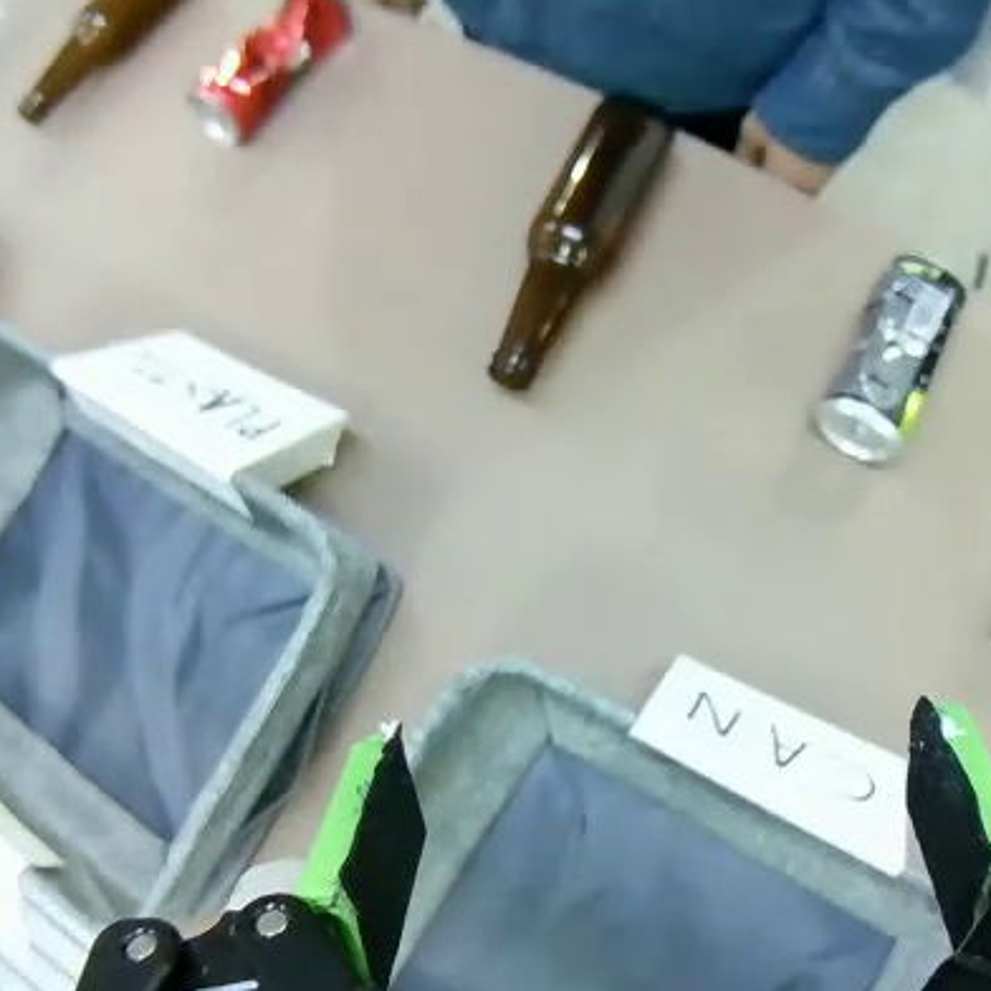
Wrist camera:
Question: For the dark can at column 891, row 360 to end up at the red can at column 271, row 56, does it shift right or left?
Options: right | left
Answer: left

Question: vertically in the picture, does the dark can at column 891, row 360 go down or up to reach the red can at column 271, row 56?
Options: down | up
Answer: up

